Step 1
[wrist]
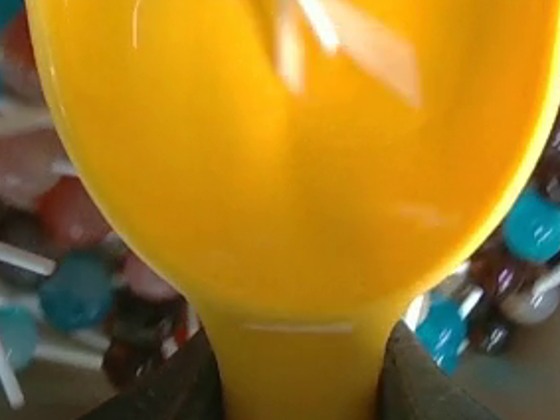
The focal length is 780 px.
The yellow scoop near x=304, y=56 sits 98 millimeters from the camera.
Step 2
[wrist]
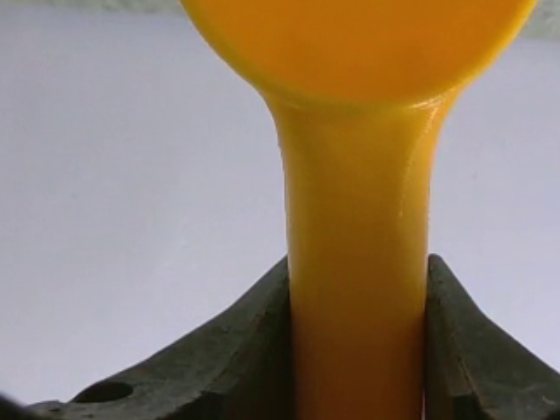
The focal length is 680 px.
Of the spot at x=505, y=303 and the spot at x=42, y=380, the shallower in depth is the spot at x=42, y=380.
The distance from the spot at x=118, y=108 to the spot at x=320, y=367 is 373 millimeters.
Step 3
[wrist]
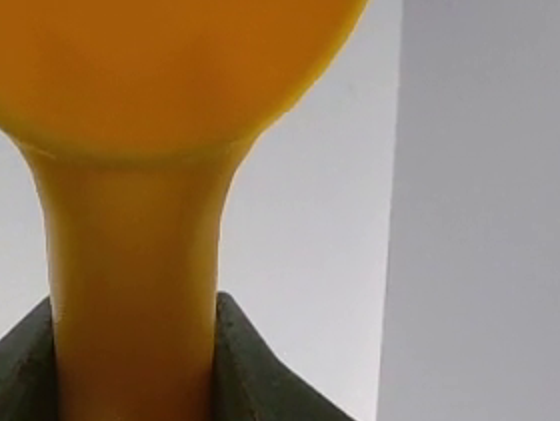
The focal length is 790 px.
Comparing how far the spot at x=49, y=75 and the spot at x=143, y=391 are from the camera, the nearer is the spot at x=49, y=75.
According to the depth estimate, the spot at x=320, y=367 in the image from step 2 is 108 millimeters from the camera.
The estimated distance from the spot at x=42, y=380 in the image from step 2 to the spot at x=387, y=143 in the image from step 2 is 365 millimeters.
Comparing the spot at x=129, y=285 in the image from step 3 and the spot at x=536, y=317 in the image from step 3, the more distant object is the spot at x=536, y=317 in the image from step 3.
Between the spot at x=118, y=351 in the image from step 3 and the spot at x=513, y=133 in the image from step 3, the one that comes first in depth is the spot at x=118, y=351 in the image from step 3.
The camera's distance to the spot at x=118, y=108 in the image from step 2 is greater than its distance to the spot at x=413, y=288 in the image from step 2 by 349 millimeters.
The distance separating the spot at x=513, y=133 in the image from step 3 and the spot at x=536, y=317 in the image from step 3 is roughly 145 millimeters.
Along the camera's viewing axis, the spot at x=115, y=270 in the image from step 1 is 155 millimeters out.
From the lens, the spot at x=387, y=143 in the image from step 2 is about 95 millimeters away.
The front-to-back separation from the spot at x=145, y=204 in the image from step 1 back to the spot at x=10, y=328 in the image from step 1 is 59 millimeters.
